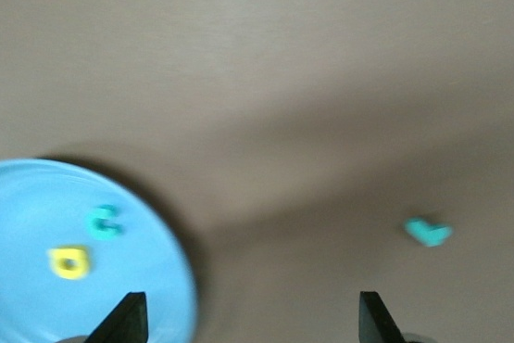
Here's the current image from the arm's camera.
end effector lateral offset to the blue plate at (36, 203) (millimeters; use signs: + is right): -162
Tool tip up/down in camera frame to the blue plate: up
fingertips to the blue plate along approach axis (millimeters): 93
